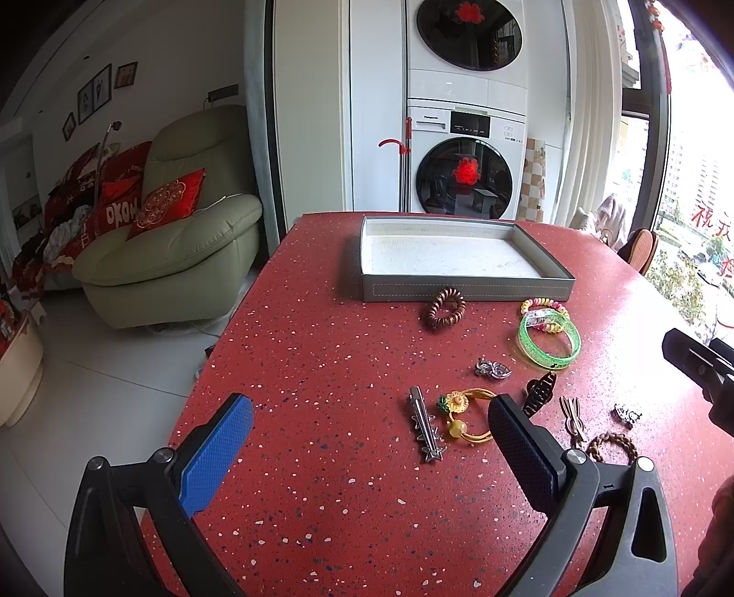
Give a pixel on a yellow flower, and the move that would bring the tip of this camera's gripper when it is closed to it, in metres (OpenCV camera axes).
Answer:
[464, 413], offset (0.076, 0.046, 0.079)

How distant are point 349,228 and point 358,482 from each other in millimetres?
460

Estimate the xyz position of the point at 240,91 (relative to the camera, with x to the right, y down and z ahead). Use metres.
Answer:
(-0.886, -1.520, 1.330)

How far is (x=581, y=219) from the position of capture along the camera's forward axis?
81.0 cm

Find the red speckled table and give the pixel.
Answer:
(321, 349)

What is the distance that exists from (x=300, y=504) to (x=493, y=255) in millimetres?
433

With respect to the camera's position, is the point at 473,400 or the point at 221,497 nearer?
the point at 221,497

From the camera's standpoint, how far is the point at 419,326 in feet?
0.98

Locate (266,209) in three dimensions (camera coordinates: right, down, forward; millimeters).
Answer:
(-452, -457, 1118)

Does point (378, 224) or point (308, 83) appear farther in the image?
point (308, 83)

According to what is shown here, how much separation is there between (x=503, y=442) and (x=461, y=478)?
4.04 inches

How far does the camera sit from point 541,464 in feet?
0.21

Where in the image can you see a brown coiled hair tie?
(446, 308)

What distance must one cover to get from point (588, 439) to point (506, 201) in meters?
1.39

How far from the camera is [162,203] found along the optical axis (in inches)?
39.54

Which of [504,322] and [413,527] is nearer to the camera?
[413,527]

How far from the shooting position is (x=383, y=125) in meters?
1.13

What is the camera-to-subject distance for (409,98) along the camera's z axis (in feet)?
3.30

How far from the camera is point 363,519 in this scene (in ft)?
0.48

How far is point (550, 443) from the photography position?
0.07m

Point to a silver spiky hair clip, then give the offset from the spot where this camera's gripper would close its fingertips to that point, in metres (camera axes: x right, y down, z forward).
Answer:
[425,430], offset (0.041, 0.050, 0.062)
